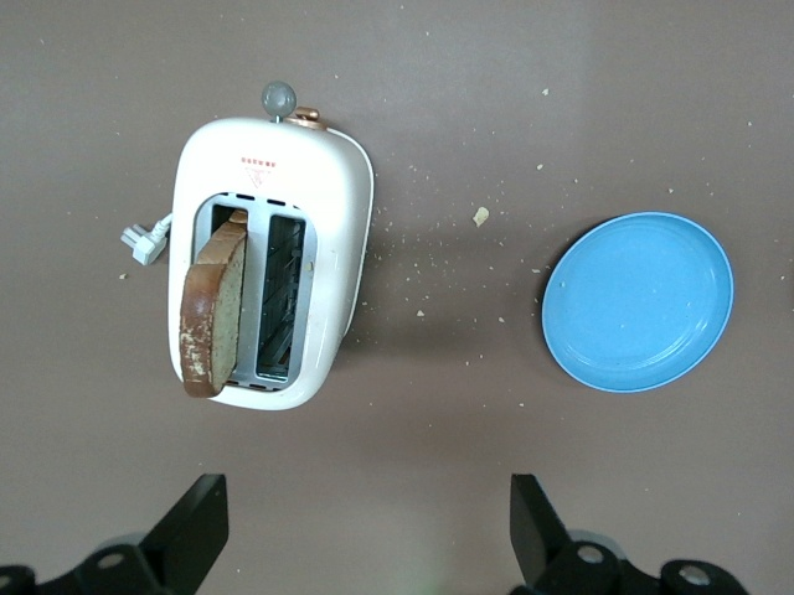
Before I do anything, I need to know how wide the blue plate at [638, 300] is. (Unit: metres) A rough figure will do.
0.20 m
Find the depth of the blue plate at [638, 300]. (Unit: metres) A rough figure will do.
0.52 m
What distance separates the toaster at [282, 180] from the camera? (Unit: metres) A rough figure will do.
0.33 m
